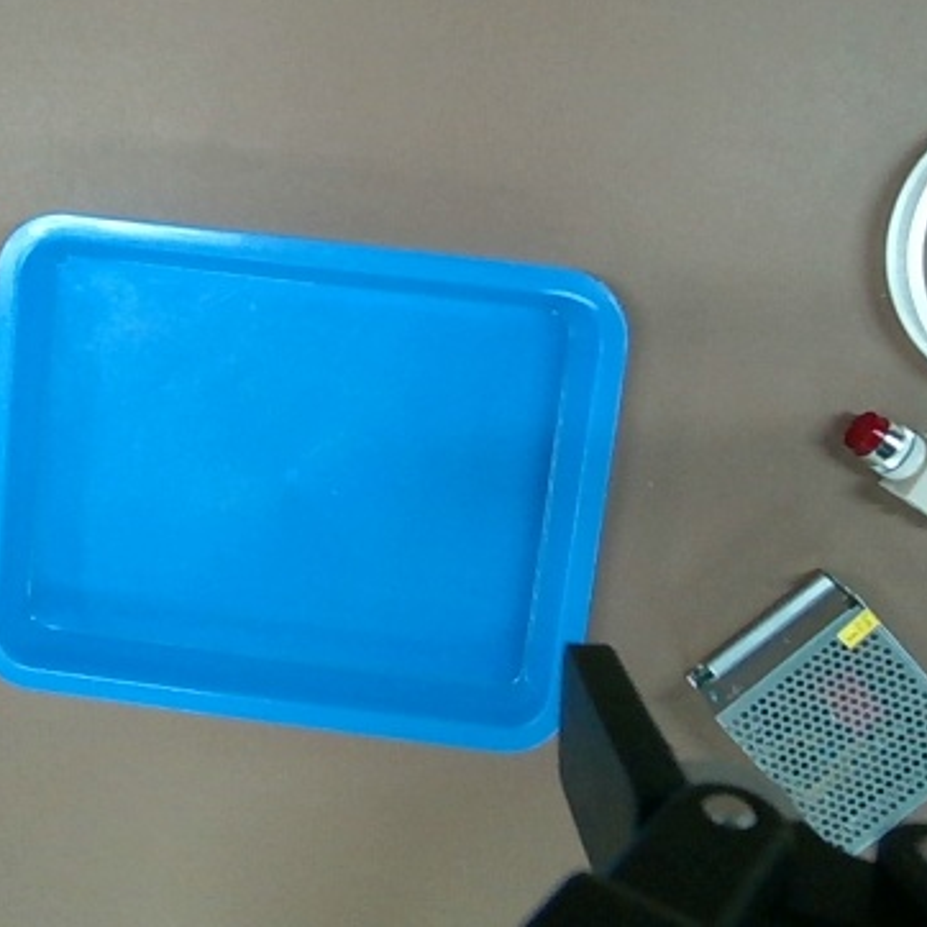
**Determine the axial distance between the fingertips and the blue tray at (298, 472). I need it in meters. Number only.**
0.388

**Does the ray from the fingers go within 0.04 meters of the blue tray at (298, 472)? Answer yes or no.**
No

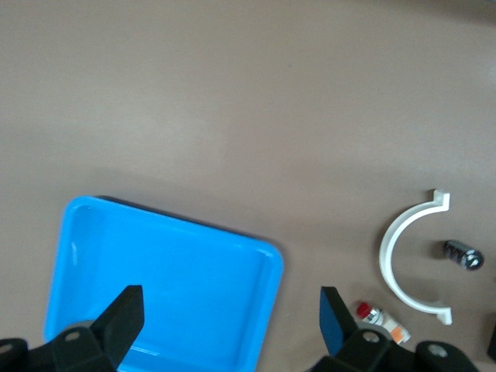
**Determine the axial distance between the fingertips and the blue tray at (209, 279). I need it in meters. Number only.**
0.299

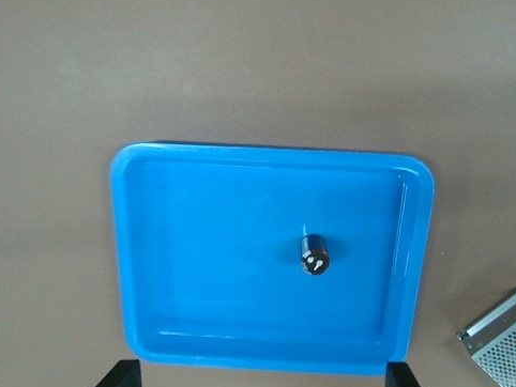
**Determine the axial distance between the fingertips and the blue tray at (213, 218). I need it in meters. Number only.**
0.308

